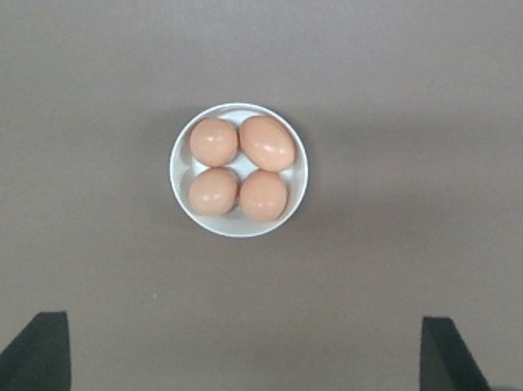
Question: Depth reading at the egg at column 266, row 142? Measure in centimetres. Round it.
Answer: About 52 cm

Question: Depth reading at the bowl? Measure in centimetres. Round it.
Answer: About 54 cm

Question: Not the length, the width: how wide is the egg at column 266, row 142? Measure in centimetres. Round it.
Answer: About 6 cm

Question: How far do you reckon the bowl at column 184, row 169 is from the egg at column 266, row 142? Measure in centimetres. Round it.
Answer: About 8 cm

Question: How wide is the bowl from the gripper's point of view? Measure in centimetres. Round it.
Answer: About 12 cm

